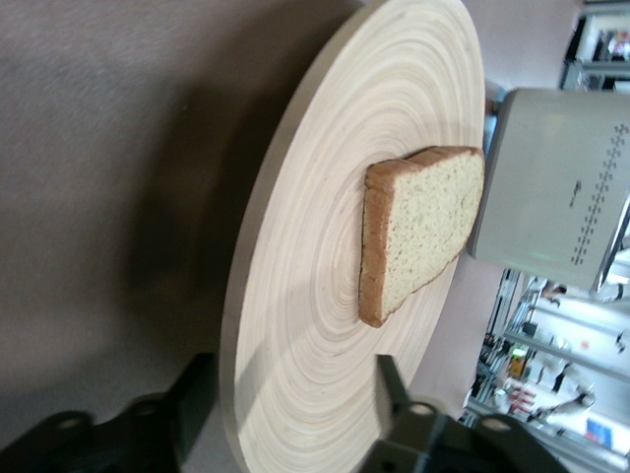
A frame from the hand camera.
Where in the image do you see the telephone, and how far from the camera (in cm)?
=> Can't see any telephone
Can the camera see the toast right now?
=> Yes
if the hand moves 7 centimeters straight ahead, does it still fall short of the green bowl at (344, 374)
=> No green bowl visible
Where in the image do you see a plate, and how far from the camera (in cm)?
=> (325, 246), 21 centimeters
